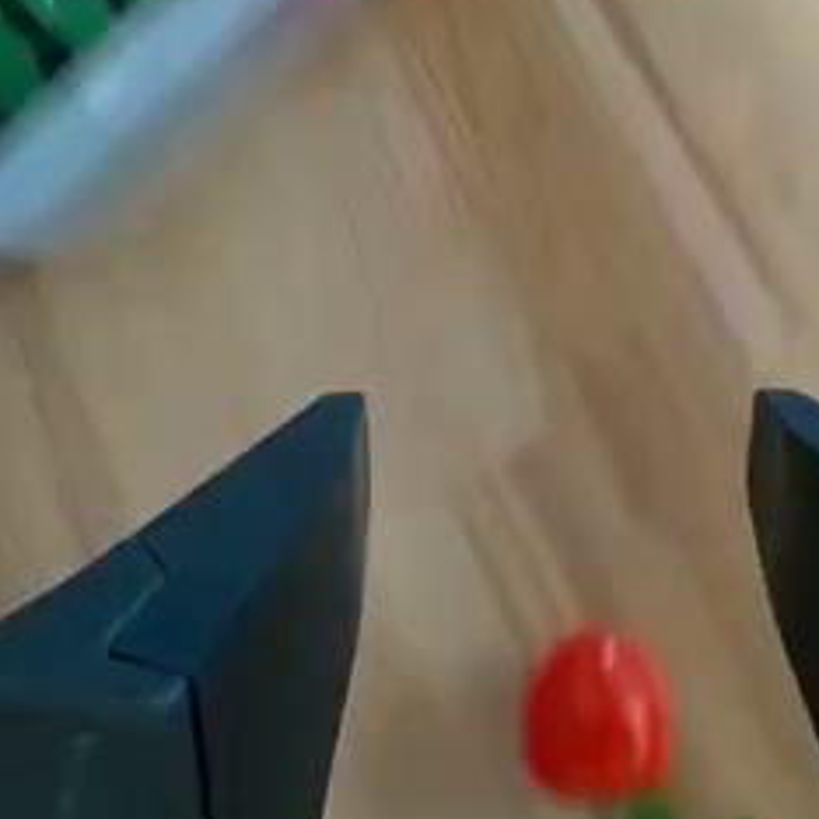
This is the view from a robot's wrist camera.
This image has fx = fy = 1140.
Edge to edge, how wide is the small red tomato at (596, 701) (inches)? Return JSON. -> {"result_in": 0.9}
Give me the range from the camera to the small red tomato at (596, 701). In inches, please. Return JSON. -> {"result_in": 6.9}
